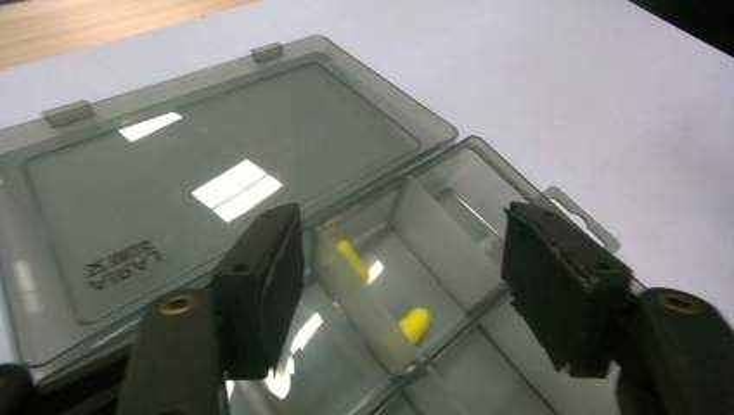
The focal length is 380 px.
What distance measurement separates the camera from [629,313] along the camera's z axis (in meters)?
0.066

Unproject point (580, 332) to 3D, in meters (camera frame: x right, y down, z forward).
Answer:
(0.040, 0.023, 0.070)

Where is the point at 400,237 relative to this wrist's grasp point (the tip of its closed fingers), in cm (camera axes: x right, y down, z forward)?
(0.8, 0.8, 8.3)

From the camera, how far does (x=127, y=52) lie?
0.239 metres

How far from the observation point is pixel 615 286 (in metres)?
0.067

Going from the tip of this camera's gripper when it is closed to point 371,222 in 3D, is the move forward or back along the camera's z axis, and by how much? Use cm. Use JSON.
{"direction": "forward", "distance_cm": 8.2}

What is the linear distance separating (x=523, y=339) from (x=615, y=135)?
201 mm

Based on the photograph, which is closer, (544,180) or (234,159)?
(234,159)

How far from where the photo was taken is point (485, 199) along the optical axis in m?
0.204

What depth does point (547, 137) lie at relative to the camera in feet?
0.862

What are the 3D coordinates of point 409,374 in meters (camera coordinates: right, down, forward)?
(0.015, 0.061, 0.137)

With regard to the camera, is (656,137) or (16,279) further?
(656,137)

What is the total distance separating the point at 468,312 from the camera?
176 millimetres

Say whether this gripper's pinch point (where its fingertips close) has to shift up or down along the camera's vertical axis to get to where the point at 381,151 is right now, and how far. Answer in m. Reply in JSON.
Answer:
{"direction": "up", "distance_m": 0.042}

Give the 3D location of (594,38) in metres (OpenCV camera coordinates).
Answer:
(0.213, -0.159, 0.349)

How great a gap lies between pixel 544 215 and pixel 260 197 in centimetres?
14.5

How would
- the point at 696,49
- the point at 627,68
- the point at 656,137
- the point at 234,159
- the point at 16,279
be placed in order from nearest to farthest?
the point at 16,279
the point at 234,159
the point at 656,137
the point at 627,68
the point at 696,49

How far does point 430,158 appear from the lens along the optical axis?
0.180 m

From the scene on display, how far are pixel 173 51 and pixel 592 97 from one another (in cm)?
31.3

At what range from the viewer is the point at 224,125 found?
220mm

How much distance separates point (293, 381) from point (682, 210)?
0.871ft

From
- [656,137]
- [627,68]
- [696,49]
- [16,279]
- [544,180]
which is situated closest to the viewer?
[16,279]

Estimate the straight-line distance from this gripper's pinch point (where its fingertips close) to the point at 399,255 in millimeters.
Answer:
80

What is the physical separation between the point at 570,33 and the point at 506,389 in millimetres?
329

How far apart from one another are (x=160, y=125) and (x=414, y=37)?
20.2cm

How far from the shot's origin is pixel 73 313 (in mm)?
154

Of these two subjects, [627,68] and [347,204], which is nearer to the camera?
[347,204]
